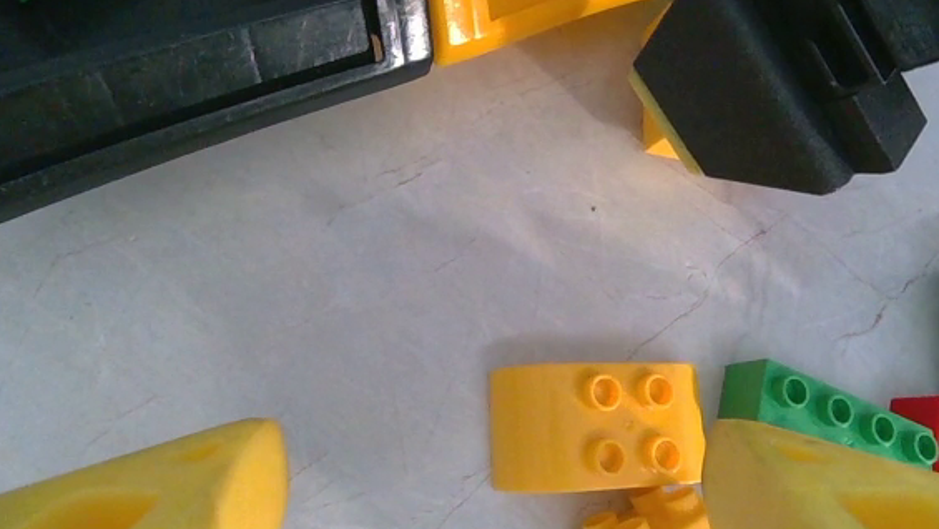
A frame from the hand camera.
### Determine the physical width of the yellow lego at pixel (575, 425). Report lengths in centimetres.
3.0

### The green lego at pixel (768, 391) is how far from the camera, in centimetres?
18.7

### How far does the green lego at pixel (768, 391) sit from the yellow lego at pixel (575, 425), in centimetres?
6.3

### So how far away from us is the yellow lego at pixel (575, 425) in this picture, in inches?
6.5

